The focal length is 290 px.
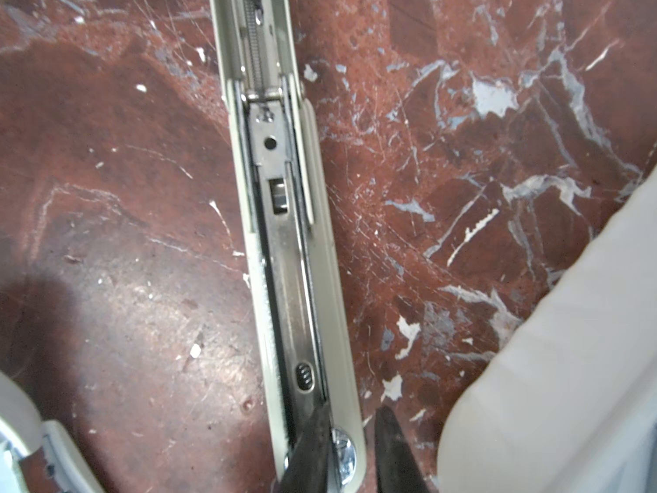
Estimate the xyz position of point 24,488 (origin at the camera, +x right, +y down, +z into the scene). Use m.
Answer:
(-0.101, 0.076, 0.105)

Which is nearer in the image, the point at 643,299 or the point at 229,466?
the point at 643,299

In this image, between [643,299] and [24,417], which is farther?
[24,417]

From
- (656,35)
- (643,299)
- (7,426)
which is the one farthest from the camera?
(656,35)

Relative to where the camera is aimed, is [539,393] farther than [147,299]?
No

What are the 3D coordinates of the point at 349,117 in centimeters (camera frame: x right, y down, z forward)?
(0.9, -4.9, 12.2)

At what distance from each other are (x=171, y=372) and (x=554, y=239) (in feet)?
0.562

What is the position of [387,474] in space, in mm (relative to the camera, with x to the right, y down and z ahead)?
(13, 48, 65)

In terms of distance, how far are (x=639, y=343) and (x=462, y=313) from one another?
6.0 centimetres

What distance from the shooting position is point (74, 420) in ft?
0.402

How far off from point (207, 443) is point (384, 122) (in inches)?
5.65

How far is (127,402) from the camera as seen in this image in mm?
123

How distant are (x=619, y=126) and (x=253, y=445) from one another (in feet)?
0.679

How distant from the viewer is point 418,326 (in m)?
0.125

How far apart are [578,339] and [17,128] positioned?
0.680 feet

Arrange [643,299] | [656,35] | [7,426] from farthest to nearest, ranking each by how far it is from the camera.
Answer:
1. [656,35]
2. [7,426]
3. [643,299]

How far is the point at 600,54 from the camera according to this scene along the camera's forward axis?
0.408ft

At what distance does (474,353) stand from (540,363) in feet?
0.112

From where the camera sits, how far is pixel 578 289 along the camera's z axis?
0.341ft

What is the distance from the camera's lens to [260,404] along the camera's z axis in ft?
0.407

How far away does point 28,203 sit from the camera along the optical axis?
0.394 ft

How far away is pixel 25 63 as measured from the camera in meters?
0.119

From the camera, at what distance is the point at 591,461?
60 millimetres
